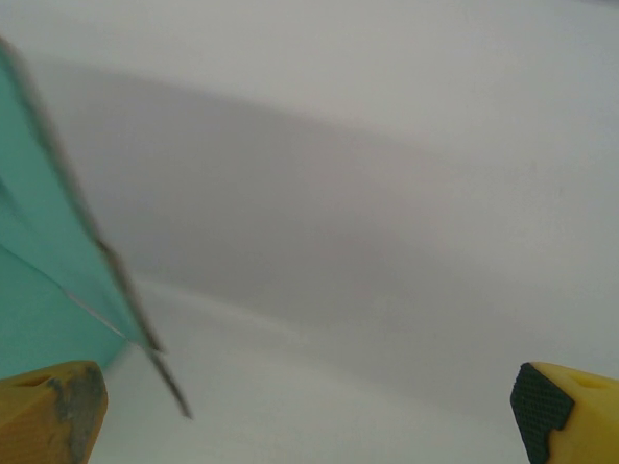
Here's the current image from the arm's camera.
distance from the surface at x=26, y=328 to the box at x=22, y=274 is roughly 1.5 inches
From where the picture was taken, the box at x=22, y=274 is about 10.3 inches away.
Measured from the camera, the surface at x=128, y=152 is 12.2 inches away.
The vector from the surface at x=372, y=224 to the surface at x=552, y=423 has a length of 8.4 inches.
